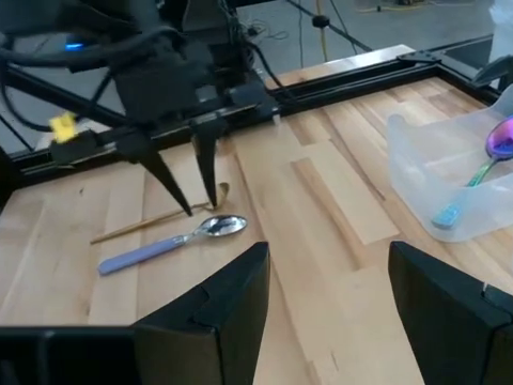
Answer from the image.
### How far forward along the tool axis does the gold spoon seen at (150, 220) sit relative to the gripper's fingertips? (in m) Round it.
0.29 metres in the pointing direction.

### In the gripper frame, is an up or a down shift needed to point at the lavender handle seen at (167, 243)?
Move down.

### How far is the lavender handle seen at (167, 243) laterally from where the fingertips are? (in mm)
160 millimetres to the left, approximately.

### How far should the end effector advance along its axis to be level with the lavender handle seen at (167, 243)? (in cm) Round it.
24 centimetres from the fingertips.

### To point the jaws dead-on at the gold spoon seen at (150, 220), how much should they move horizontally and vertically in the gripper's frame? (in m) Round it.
It's 0.20 metres to the left and 0.12 metres down in the gripper's frame.

